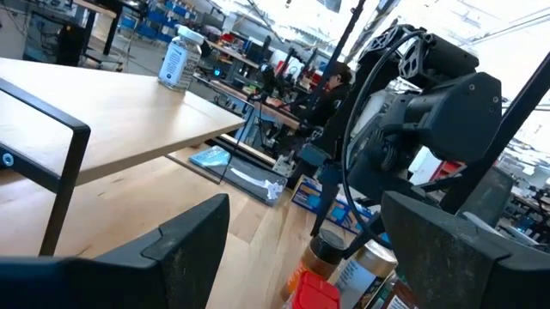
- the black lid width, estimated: 40 millimetres
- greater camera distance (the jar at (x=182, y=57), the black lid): The jar
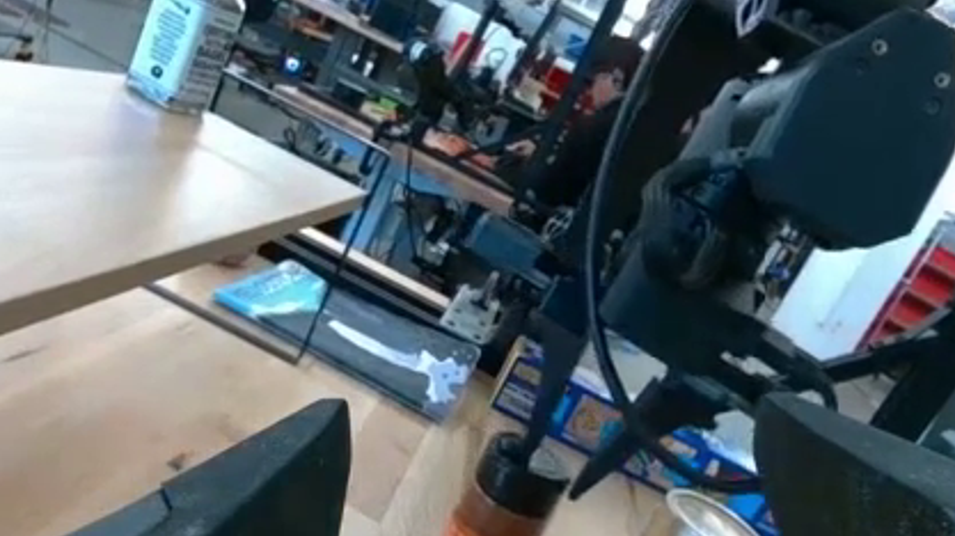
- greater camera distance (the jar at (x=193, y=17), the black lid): The jar
